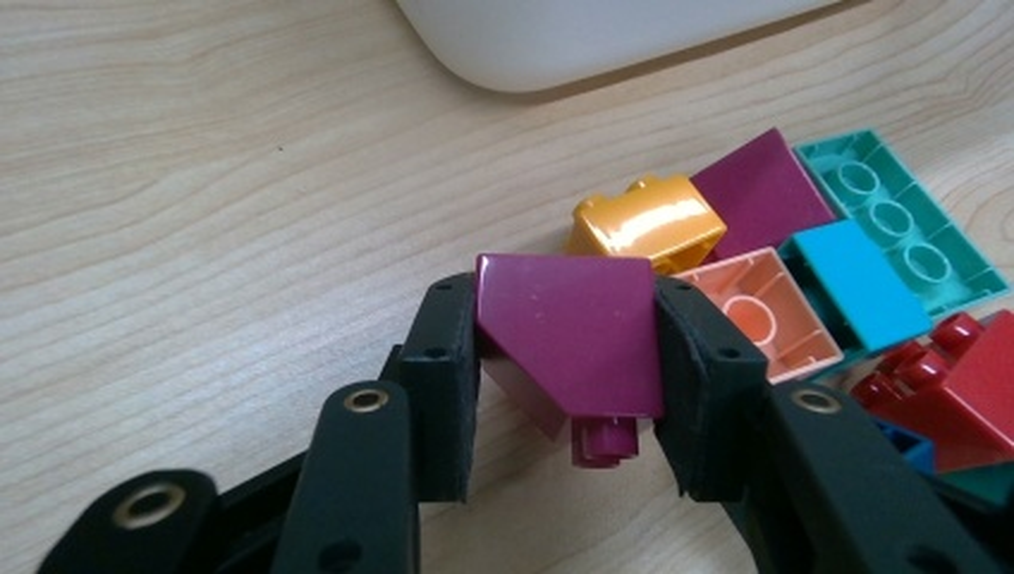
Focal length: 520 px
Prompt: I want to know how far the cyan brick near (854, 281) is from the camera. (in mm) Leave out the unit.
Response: 119

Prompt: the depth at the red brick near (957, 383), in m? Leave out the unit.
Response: 0.109

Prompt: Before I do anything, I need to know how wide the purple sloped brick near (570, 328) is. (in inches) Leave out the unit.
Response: 1.2

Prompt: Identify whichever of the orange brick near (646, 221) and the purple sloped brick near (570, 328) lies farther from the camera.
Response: orange brick

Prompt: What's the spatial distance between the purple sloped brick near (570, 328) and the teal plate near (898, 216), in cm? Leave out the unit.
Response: 13.1

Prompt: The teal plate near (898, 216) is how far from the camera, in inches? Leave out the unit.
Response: 6.2

